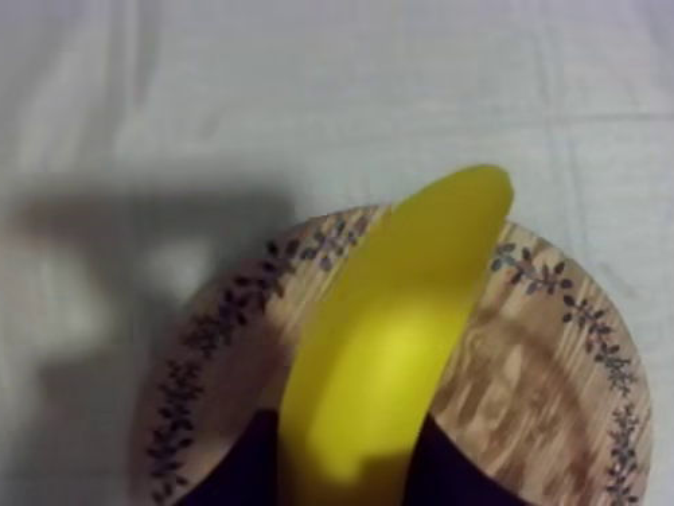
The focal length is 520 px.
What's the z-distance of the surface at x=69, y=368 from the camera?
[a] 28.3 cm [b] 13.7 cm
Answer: [a] 28.3 cm
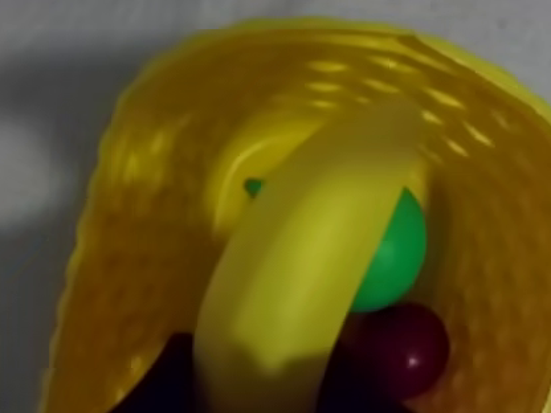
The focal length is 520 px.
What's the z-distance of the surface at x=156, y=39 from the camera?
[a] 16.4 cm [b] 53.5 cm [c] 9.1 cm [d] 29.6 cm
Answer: [d] 29.6 cm
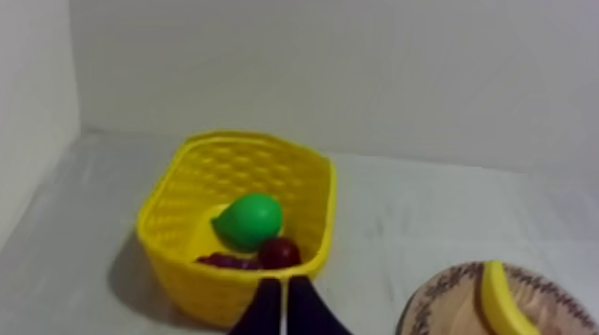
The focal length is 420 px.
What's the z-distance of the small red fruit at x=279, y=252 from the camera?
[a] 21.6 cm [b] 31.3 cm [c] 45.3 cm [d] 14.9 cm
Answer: [c] 45.3 cm
